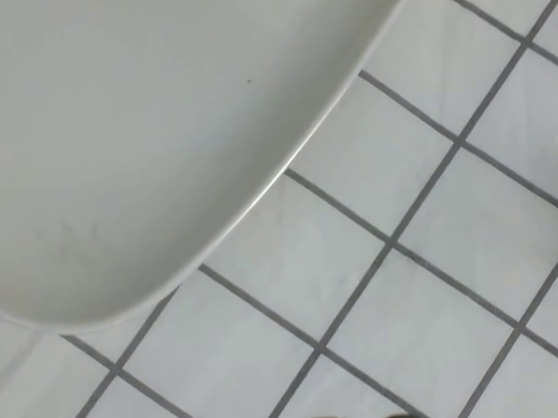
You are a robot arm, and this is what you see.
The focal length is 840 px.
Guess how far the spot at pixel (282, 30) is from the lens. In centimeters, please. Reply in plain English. The camera sees the spot at pixel (282, 30) at a depth of 27.9 cm.
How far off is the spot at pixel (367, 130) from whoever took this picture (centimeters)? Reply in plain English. From where the picture was taken, the spot at pixel (367, 130) is about 27.7 cm away.
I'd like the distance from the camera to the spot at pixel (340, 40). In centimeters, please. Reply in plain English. Seen from the camera, the spot at pixel (340, 40) lies at a depth of 27.2 cm.
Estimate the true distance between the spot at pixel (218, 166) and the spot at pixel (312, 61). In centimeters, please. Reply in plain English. Measured point to point, the spot at pixel (218, 166) and the spot at pixel (312, 61) are 4.5 cm apart.
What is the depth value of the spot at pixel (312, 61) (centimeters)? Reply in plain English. The spot at pixel (312, 61) appears at a camera distance of 27.3 cm.
